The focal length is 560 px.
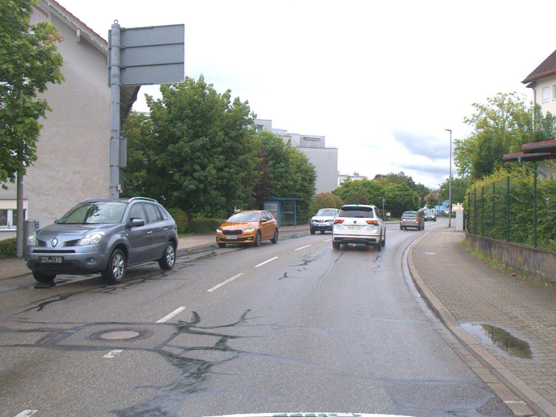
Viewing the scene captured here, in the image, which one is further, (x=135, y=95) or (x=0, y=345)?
(x=135, y=95)

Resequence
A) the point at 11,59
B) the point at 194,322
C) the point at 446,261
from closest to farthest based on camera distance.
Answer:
the point at 194,322, the point at 11,59, the point at 446,261

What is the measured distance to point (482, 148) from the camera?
1907 inches

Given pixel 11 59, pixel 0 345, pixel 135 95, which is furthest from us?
pixel 135 95

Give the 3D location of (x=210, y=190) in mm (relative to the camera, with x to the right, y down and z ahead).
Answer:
(-3809, -960, 31697)

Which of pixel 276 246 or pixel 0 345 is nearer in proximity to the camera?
pixel 0 345

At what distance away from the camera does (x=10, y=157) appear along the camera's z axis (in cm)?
1440

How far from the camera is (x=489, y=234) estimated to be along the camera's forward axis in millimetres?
17447

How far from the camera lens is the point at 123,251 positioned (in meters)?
11.4

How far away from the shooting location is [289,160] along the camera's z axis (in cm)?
4991

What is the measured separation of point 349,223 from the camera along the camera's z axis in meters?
20.1

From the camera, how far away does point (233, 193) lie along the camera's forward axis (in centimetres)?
3304

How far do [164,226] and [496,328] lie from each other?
27.3 ft

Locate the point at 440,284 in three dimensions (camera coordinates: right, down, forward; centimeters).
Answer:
(331, 147, 1138)

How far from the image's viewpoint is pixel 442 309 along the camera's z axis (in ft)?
27.7

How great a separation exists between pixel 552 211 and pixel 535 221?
211 centimetres

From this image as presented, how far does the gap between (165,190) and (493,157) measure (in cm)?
2953

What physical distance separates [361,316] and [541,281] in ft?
16.8

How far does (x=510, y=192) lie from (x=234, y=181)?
1994 cm

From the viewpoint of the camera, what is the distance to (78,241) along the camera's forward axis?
36.2 feet

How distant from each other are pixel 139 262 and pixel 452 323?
722 centimetres

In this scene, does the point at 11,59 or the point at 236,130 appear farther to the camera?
the point at 236,130

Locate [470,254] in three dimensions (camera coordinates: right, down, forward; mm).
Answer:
(6344, 1451, 18411)
